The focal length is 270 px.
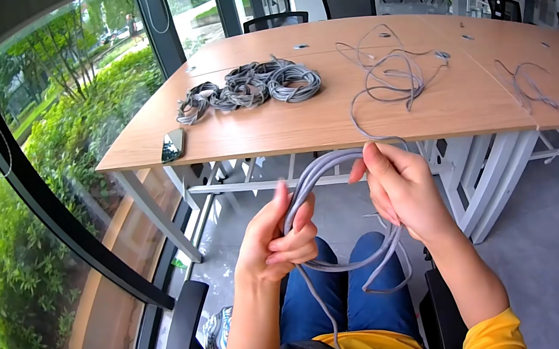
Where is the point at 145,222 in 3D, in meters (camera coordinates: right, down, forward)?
(-0.800, 0.296, 1.430)

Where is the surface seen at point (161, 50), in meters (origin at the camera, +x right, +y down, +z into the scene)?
(-0.720, -0.703, 1.337)

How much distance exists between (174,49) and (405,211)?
157.6 centimetres

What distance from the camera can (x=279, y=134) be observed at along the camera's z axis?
67.5 cm

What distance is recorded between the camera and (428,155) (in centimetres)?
133.0

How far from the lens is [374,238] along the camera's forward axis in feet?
2.10

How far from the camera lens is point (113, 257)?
2.942 ft

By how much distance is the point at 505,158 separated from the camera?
0.63 m

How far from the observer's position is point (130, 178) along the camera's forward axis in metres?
0.90

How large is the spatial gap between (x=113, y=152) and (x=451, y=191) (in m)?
1.44

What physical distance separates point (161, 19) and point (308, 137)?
1.23 m

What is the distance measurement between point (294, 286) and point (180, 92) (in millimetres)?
1100

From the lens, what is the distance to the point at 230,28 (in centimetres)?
238.9

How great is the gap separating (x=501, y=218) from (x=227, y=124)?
1.28m

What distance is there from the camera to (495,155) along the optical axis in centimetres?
63.3

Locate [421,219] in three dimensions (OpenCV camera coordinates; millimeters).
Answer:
(121, 42, 206)

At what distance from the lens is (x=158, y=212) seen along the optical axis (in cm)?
107.0

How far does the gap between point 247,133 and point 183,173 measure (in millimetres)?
646
